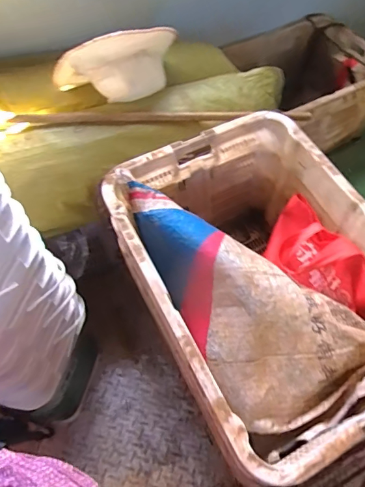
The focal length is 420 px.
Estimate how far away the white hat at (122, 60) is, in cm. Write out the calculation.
Edges: (52, 74), (163, 62)
True size ≈ 25.7 cm
Size in pixels = √((163 − 52)² + (74 − 62)²) = 112 px
Distance = focal length × true size / size in pixels = 420 × 25.7 / 112 = 96.4 cm
